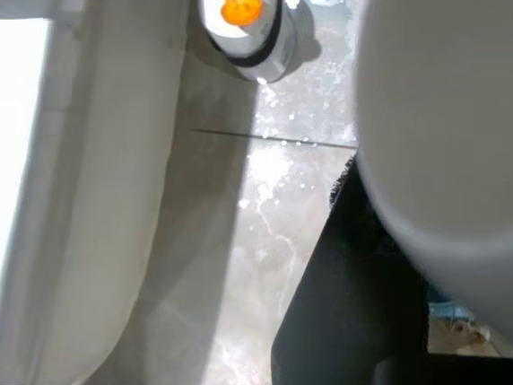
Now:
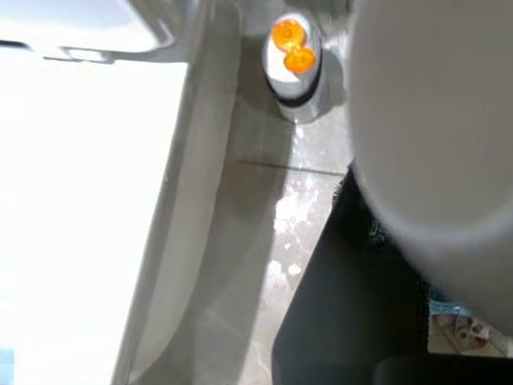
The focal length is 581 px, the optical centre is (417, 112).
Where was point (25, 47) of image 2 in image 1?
out of view
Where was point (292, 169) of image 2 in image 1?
[256, 137]
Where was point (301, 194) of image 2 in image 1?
[267, 167]
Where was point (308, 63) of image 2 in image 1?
[255, 12]
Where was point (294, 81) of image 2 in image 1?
[238, 35]
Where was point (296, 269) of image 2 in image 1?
[263, 255]
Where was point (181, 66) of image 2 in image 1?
[40, 23]
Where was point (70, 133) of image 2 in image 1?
out of view
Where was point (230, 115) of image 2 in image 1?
[178, 74]
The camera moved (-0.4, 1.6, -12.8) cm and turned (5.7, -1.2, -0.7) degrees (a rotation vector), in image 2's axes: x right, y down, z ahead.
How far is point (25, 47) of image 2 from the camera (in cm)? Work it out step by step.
Match in image 1: out of view, so can't triangulate
Estimated depth: about 37.8 cm
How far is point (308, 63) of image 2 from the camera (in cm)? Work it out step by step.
Match in image 1: (255, 12)
Lens distortion: small
Without the rotation = (255, 12) rotated by (-5.7, 1.2, 0.7) degrees = (271, 69)
Shift in x = 271 - 308 = -37 px
Pixels from centre = 271 - 417 = -146 px
Depth = (focal length * move right - pixels from centre * move ahead) / shift = (581 * (-0.4) - (-146) * (-12.8)) / (-37) = (-232.4 - 1868.8) / (-37) = -2101.2 / (-37) = 56.8 cm
